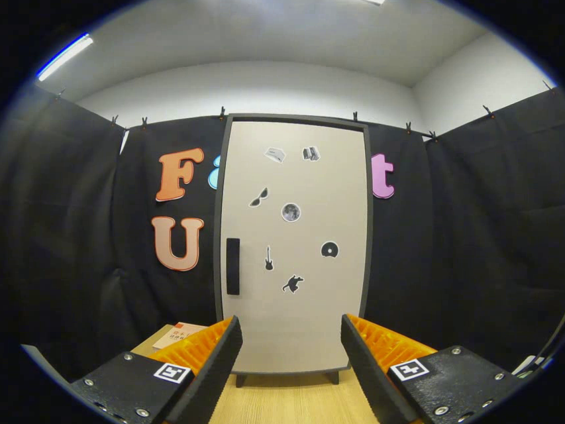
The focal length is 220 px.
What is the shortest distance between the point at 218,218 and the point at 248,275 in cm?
12.6

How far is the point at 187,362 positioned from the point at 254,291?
29.4 centimetres

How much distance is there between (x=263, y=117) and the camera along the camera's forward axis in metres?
0.392

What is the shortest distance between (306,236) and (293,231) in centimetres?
2.5

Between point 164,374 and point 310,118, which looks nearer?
point 164,374

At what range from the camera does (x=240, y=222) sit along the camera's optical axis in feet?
1.221

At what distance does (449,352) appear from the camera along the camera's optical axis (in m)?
0.058

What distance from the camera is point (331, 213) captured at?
39.1 centimetres

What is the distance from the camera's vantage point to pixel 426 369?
5.2cm

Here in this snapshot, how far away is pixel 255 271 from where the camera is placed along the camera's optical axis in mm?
366

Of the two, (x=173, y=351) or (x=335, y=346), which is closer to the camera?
(x=173, y=351)

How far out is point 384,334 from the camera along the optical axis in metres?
0.100

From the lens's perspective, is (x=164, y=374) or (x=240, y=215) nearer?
(x=164, y=374)

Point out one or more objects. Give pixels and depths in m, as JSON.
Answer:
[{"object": "shut cabinet", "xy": [293, 248], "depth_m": 0.377}]

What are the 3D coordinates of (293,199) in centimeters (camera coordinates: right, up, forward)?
(2.0, 2.7, 38.6)

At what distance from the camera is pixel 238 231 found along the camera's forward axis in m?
0.370

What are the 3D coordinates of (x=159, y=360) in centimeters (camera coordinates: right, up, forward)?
(-6.4, -8.3, 7.0)

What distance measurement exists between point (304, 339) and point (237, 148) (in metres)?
0.442
